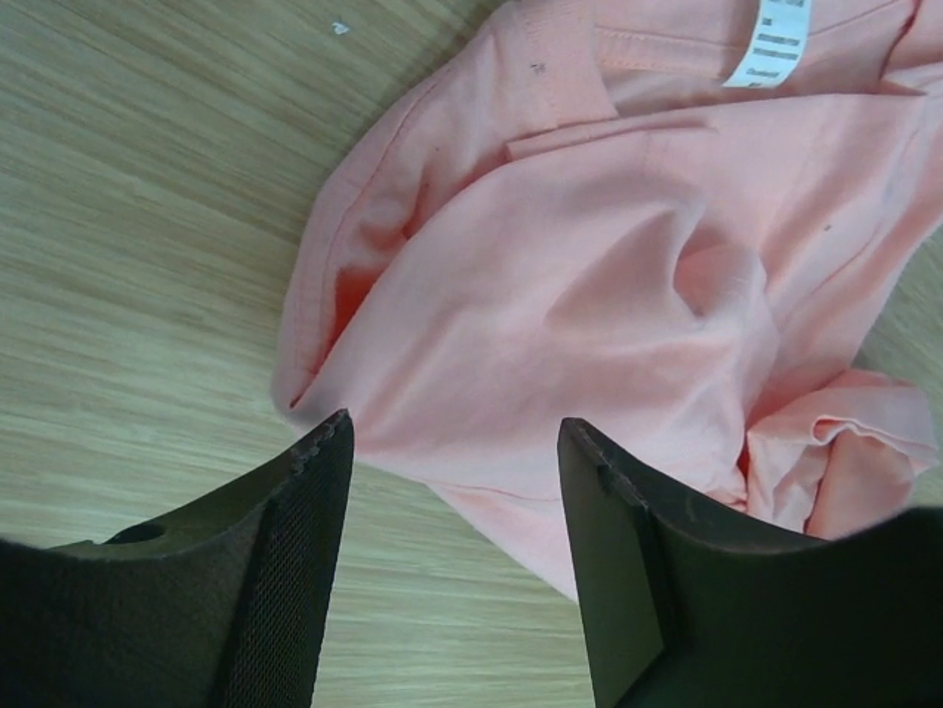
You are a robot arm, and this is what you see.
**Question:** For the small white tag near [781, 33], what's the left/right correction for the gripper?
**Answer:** Right: 10.5 cm

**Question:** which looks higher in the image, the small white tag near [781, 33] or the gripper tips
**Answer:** The small white tag near [781, 33]

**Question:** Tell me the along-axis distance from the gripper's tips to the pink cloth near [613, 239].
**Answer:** 6.4 cm

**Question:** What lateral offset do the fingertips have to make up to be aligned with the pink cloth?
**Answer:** Right: 4.9 cm

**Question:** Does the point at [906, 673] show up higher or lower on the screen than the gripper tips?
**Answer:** Lower

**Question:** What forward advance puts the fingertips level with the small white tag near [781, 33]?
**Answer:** 11.9 cm

